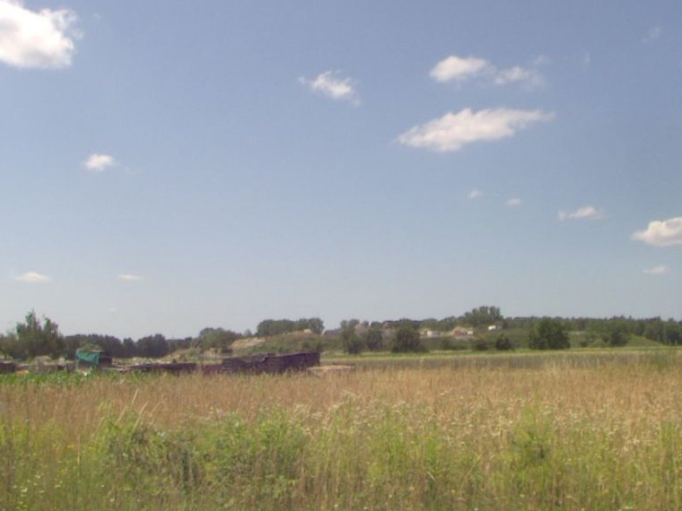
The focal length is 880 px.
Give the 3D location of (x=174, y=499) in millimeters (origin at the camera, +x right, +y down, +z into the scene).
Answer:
(-1381, 1939, 7034)

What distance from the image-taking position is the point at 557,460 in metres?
6.01

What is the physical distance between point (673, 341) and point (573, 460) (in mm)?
25884

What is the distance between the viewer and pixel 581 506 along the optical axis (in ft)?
19.3

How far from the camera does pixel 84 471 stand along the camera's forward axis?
7.68 meters

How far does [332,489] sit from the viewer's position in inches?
255

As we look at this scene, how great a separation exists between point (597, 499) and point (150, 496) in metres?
3.33

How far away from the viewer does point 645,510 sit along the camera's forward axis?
19.0ft

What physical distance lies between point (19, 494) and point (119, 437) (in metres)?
1.93

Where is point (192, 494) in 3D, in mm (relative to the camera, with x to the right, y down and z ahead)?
(-1145, 1762, 6547)

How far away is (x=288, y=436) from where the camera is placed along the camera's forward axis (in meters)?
6.56

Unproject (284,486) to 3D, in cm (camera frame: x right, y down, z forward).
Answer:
(-44, 168, 650)

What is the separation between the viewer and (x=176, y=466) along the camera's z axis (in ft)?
21.5

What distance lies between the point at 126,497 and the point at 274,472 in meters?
1.55

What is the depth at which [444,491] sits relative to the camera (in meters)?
6.71

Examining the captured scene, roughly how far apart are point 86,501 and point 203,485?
107 cm

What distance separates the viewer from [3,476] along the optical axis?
633cm

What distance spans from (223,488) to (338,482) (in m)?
0.92
